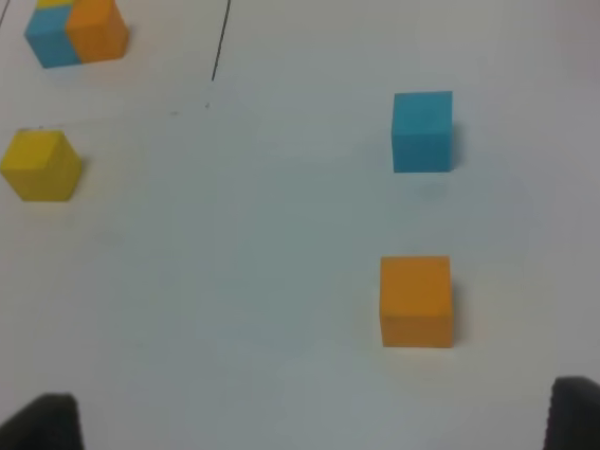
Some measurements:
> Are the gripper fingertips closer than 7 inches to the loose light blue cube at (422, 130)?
No.
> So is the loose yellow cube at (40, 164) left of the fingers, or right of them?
Left.
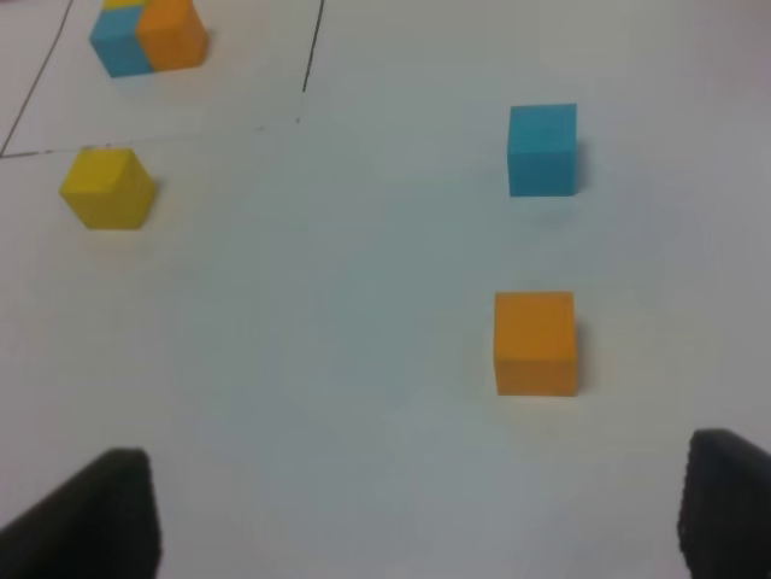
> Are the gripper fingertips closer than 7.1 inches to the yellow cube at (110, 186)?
No.
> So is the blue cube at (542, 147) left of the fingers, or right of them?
Right.
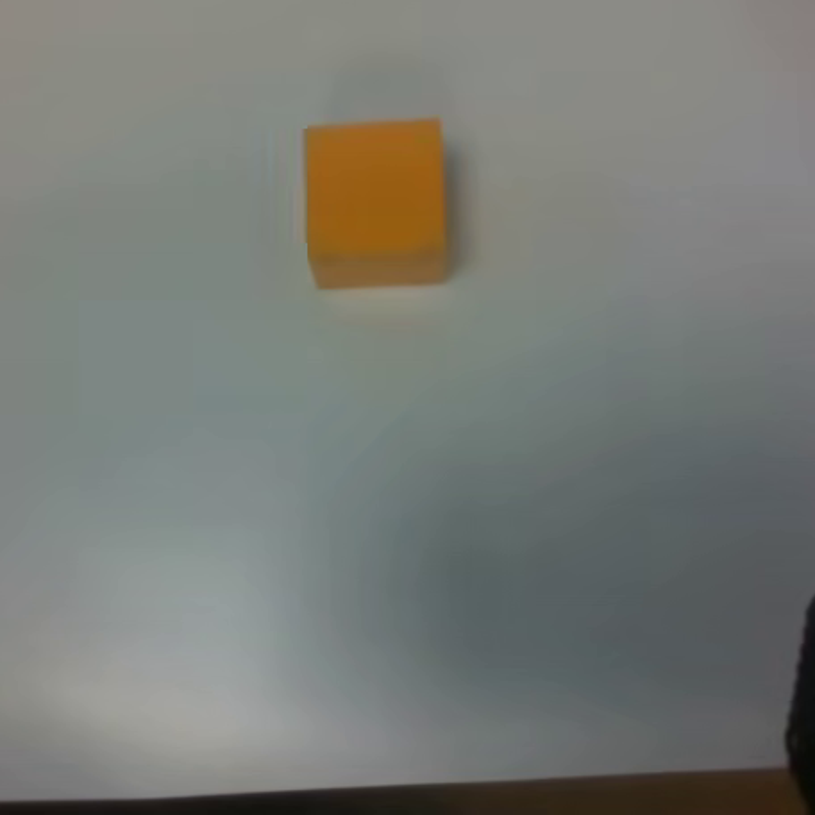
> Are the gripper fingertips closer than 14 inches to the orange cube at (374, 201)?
Yes.
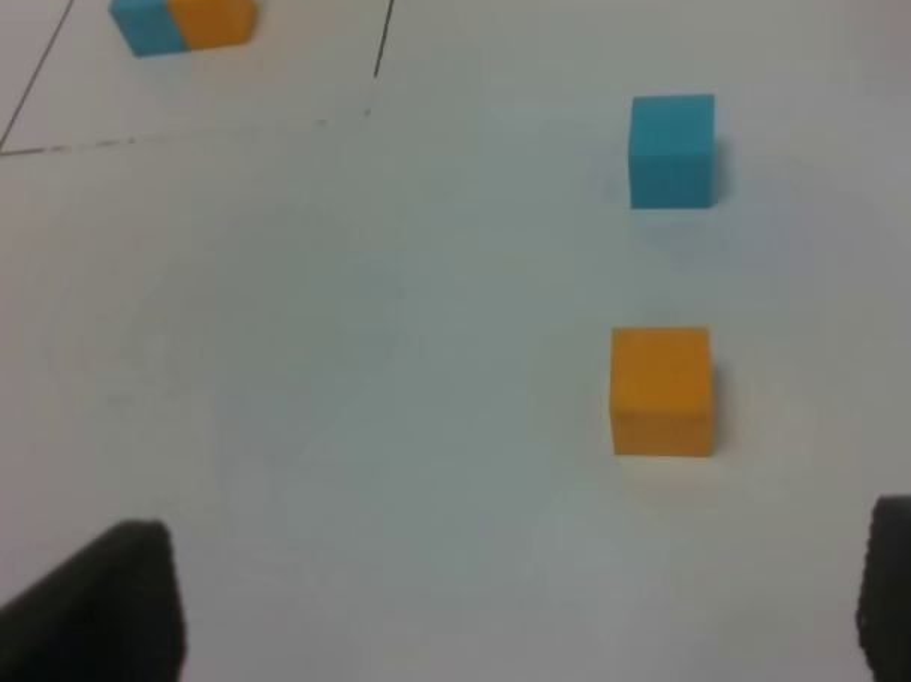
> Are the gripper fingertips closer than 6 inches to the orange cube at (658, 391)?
No.
